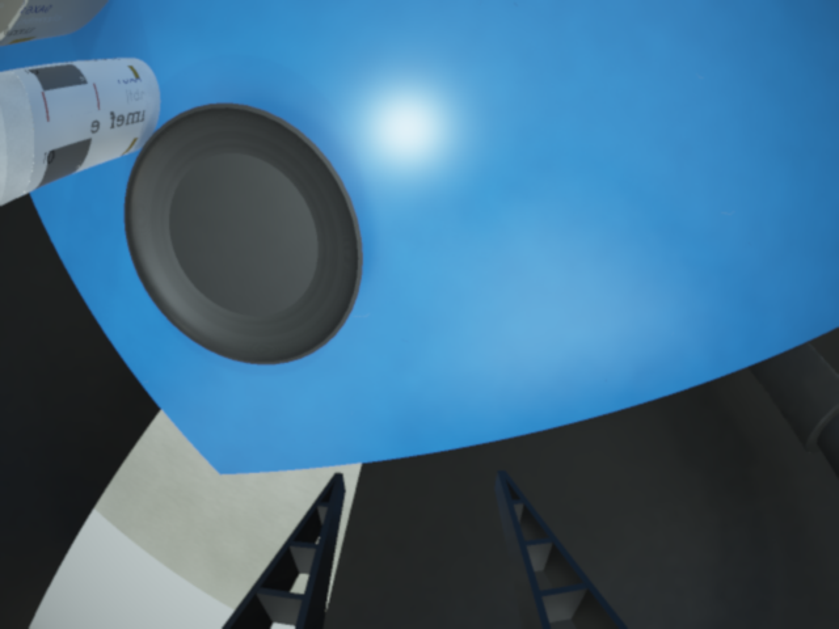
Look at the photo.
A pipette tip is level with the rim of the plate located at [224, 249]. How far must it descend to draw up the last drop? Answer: 1.5 cm
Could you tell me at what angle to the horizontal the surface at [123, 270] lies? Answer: 0°
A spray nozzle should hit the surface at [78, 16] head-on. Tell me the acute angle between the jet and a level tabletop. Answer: 4°
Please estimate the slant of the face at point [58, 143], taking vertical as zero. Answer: 0°
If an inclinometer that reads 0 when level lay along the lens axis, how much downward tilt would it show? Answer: 58°
